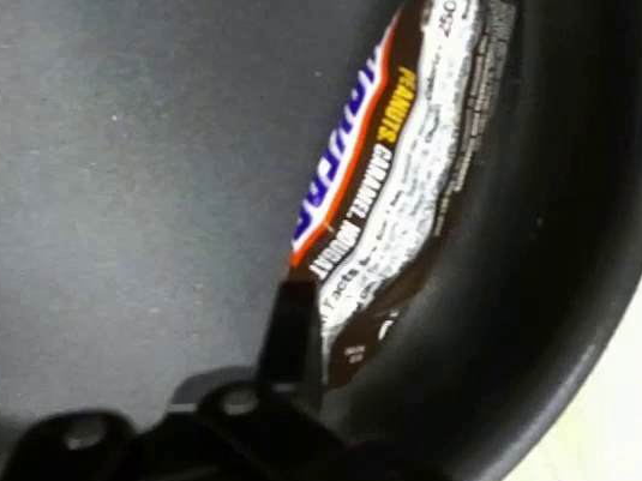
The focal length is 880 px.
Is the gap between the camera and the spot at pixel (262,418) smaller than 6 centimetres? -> No
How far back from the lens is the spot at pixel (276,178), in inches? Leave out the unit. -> 9.5
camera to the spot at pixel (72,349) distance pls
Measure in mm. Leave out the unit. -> 257
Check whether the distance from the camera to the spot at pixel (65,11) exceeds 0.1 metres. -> Yes
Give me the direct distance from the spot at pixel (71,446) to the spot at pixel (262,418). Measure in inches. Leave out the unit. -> 0.9
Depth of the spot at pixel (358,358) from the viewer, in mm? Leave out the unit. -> 231
